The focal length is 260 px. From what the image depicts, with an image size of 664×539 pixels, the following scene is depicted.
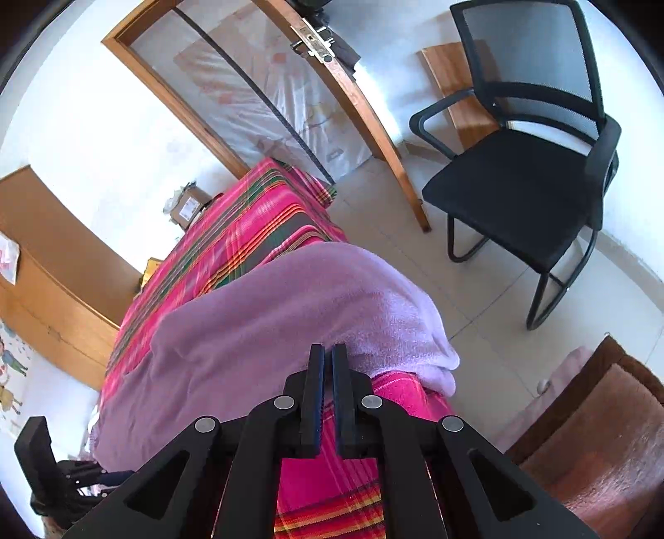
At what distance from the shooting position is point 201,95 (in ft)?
3.798

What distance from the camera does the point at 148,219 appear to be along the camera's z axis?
1.265 metres

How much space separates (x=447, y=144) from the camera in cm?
107.1

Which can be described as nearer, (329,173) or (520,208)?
(520,208)

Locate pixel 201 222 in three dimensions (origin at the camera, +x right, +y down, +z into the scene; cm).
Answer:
(-34.2, -16.2, 59.9)

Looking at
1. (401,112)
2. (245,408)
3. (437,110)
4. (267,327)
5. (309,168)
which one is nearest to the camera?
(245,408)

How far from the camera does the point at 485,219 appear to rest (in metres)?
0.493

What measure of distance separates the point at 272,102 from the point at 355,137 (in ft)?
2.193

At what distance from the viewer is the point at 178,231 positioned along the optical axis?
1278mm

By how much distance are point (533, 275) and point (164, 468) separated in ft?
3.281

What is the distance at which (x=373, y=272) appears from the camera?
0.545ft

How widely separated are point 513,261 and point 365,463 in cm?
95.4

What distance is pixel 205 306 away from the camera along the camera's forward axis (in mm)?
199

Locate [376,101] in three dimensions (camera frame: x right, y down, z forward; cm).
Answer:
(27.9, -114.1, 128.7)

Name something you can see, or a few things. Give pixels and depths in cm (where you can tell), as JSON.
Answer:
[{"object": "black mesh chair", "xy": [527, 183]}, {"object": "cardboard box", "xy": [189, 207], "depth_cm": 122.7}, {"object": "brown cushion", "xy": [602, 435]}]

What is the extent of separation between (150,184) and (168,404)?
1.511 meters

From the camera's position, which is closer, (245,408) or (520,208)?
(245,408)

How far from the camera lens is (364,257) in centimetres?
17.7
